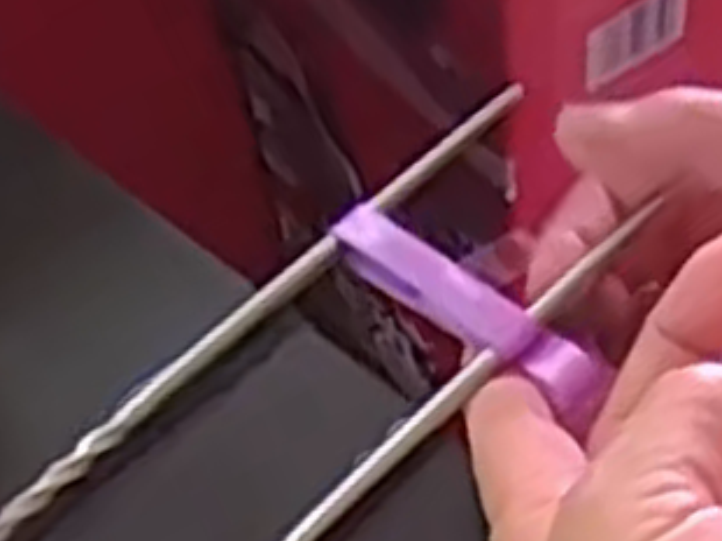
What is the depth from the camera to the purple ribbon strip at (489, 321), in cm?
36.6
